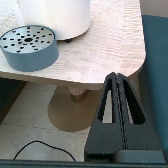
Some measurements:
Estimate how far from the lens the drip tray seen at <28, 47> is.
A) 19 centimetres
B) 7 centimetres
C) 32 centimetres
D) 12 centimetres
C) 32 centimetres
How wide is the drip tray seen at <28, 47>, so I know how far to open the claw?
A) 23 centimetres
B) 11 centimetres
B) 11 centimetres
